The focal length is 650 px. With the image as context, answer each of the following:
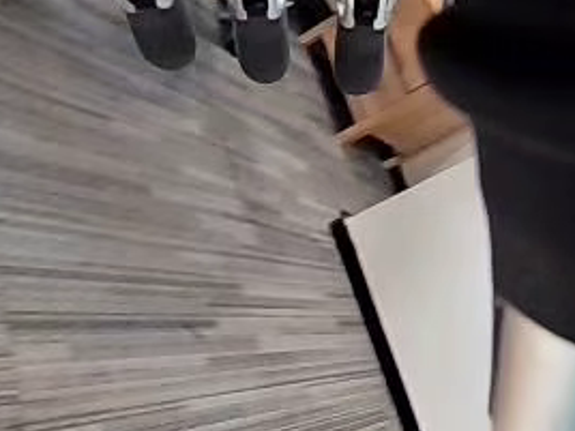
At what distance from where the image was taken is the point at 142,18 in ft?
0.53

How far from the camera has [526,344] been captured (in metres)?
0.08

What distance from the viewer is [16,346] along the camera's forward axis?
944mm

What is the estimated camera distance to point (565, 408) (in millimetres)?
77

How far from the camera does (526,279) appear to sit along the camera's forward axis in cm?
7.3

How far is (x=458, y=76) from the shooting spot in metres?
0.06
